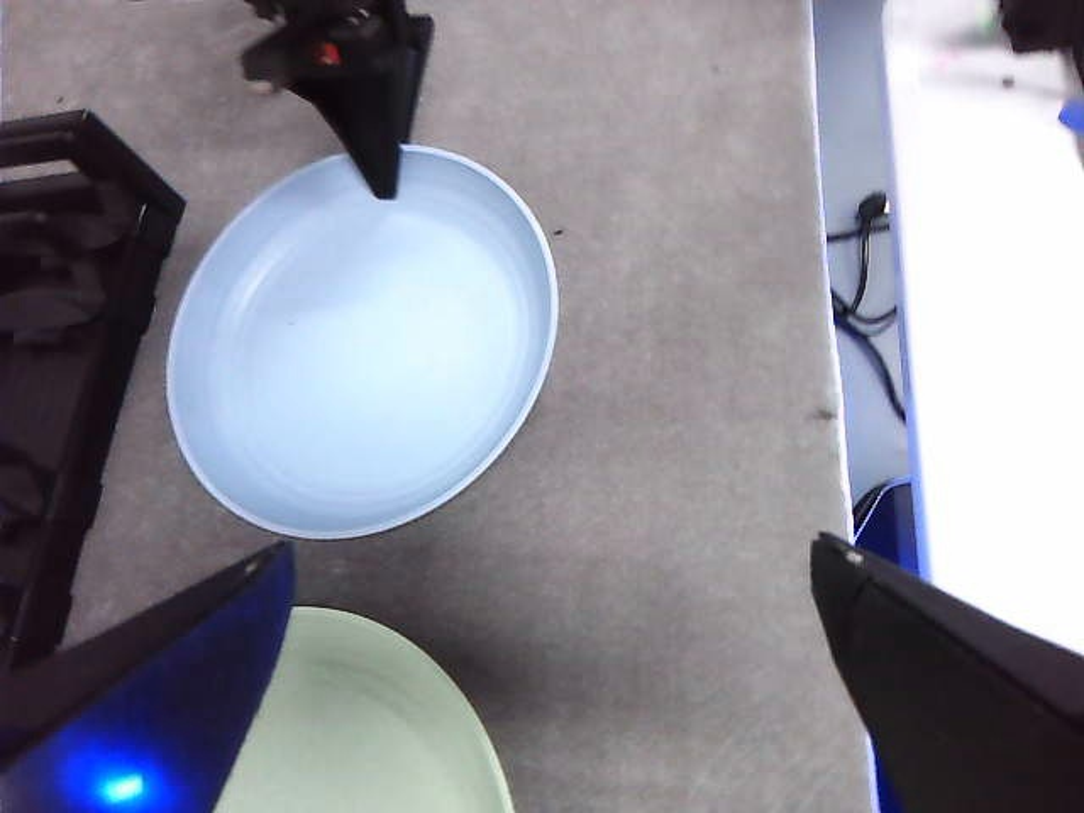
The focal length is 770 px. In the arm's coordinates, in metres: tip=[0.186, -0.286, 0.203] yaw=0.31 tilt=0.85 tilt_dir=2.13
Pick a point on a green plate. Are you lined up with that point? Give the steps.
Green plate: at (365, 720)
Where the gripper would land if it went straight down: (688, 686)
Error right in the picture ≈ -0.133 m
Error up in the picture ≈ -0.010 m
Picture right, in the arm's axes = (cos(yaw), sin(yaw)) = (cos(0.31), sin(0.31)) = (0.952, 0.305)
Picture up, in the arm's axes = (-sin(yaw), cos(yaw)) = (-0.305, 0.952)
Move = error right × picture right + error up × picture up = -0.133 × (0.952, 0.305) + (-0.010) × (-0.305, 0.952) = (-0.124, -0.050) m
Goal = tip + move = (0.186, -0.286) + (-0.124, -0.050) = (0.062, -0.336) m
Distance to move = √((-0.124)² + (-0.050)²) = 0.134 m
Lined up (within 0.02 m)? 0.134 ≥ 0.02, so no
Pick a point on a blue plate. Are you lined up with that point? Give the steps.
Blue plate: at (358, 337)
Where the gripper would land if it went straight down: (688, 686)
Error right in the picture ≈ -0.153 m
Error up in the picture ≈ 0.172 m
Picture right, in the arm's axes = (cos(yaw), sin(yaw)) = (cos(0.31), sin(0.31)) = (0.952, 0.305)
Picture up, in the arm's axes = (-sin(yaw), cos(yaw)) = (-0.305, 0.952)
Move = error right × picture right + error up × picture up = -0.153 × (0.952, 0.305) + 0.172 × (-0.305, 0.952) = (-0.198, 0.117) m
Goal = tip + move = (0.186, -0.286) + (-0.198, 0.117) = (-0.012, -0.169) m
Distance to move = √((-0.198)² + 0.117²) = 0.230 m
Lined up (within 0.02 m)? 0.230 ≥ 0.02, so no
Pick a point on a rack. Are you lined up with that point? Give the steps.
Rack: at (49, 337)
Where the gripper would land if it went straight down: (688, 686)
Error right in the picture ≈ -0.336 m
Error up in the picture ≈ 0.191 m
Picture right, in the arm's axes = (cos(yaw), sin(yaw)) = (cos(0.31), sin(0.31)) = (0.952, 0.305)
Picture up, in the arm's axes = (-sin(yaw), cos(yaw)) = (-0.305, 0.952)
Move = error right × picture right + error up × picture up = -0.336 × (0.952, 0.305) + 0.191 × (-0.305, 0.952) = (-0.378, 0.079) m
Goal = tip + move = (0.186, -0.286) + (-0.378, 0.079) = (-0.192, -0.207) m
Distance to move = √((-0.378)² + 0.079²) = 0.386 m
Lined up (within 0.02 m)? 0.386 ≥ 0.02, so no
